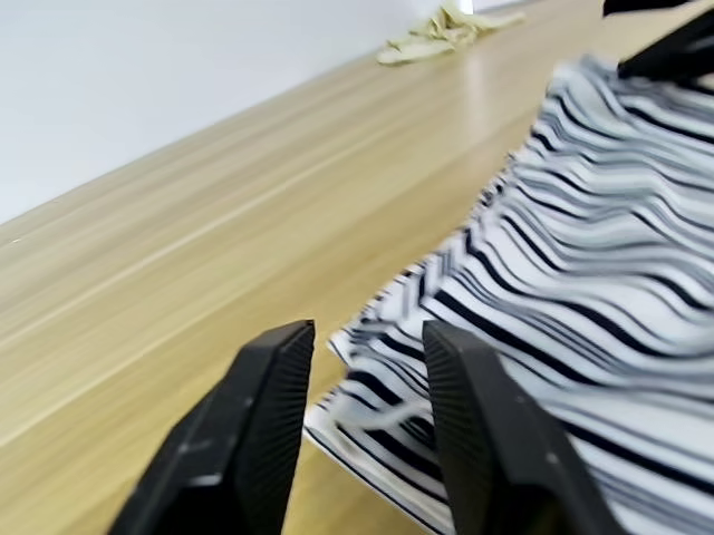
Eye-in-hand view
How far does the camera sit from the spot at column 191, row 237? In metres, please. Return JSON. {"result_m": 0.293}
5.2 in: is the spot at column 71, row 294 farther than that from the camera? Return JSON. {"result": true}
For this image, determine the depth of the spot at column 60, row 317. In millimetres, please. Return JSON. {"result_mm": 253}
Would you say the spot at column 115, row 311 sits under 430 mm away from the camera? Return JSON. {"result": true}
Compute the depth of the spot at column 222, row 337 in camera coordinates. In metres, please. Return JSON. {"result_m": 0.188}
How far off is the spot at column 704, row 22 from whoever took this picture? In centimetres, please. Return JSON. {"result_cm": 12.4}
